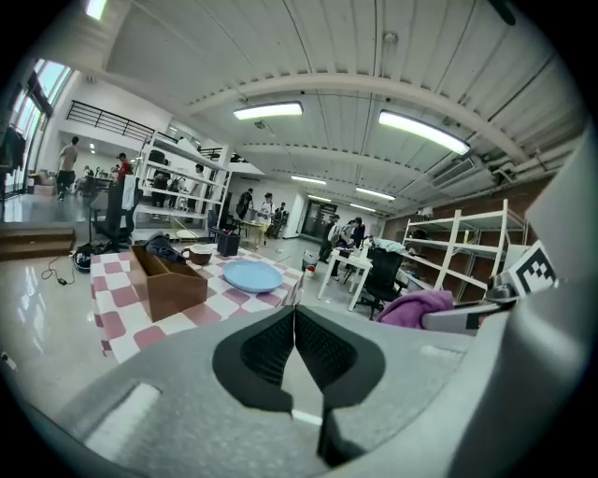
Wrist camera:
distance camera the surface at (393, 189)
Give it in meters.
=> 3.862
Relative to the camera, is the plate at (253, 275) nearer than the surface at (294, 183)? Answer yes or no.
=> yes
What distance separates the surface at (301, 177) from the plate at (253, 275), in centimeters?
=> 428.7
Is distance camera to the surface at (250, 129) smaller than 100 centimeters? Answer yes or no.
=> no
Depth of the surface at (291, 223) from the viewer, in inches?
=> 207.1
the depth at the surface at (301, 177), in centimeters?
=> 432.7
